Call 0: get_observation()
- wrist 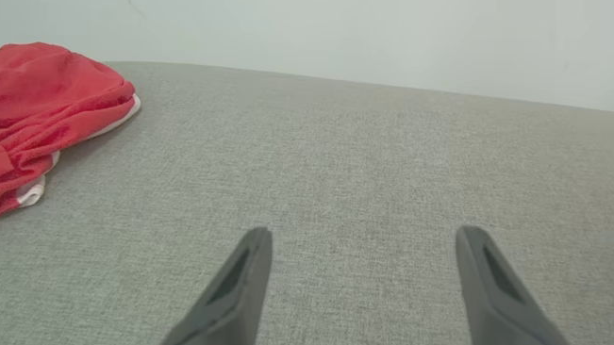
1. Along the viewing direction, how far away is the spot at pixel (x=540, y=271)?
22.2 centimetres
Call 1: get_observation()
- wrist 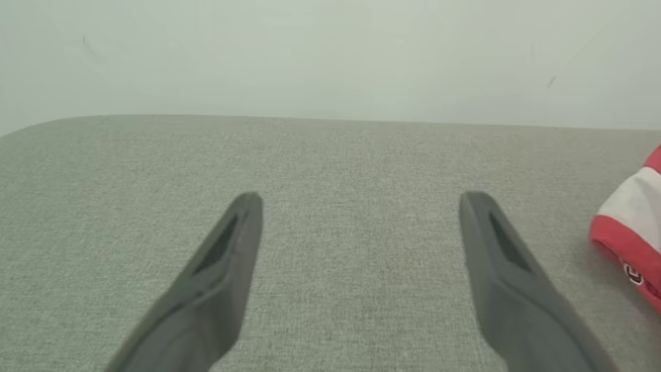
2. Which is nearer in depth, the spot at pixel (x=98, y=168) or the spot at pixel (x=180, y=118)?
the spot at pixel (x=98, y=168)
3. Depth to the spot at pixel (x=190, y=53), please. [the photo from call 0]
67.0 centimetres
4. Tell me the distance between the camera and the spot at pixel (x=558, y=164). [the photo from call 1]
38.2 centimetres
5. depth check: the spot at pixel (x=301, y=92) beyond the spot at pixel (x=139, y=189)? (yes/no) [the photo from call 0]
yes
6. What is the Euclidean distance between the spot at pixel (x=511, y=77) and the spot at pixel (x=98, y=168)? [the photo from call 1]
49.1 centimetres
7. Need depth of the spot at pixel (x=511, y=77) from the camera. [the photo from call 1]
61.7 centimetres
